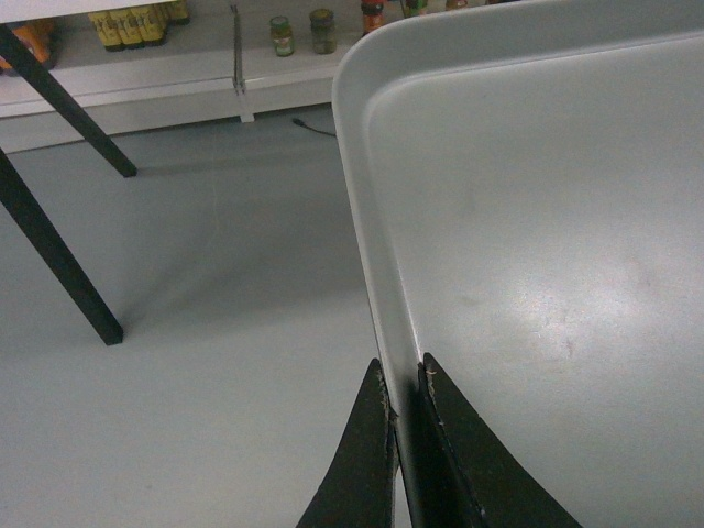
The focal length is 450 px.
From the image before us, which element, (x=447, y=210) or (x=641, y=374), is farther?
(x=447, y=210)

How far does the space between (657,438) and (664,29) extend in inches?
5.65

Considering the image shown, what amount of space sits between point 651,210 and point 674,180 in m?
0.01

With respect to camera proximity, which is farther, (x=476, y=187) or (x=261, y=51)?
(x=261, y=51)

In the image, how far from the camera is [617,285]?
111 mm

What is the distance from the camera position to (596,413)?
9.8cm

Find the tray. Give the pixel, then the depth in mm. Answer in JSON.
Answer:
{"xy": [529, 219], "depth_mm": 122}

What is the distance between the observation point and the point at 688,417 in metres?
0.10

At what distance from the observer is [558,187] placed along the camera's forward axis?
0.13 m

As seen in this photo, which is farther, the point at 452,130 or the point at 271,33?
the point at 271,33

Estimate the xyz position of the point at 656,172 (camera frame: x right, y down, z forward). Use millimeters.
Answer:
(87, -30, 128)

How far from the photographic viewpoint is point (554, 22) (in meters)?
0.14

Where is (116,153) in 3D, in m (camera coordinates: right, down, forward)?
(-0.651, -0.321, 1.183)

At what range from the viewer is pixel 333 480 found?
0.214 feet

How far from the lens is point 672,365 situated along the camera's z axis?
10.1cm

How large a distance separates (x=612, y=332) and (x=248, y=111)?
1414mm

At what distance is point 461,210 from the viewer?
12.4 cm

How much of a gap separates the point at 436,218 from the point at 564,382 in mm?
53
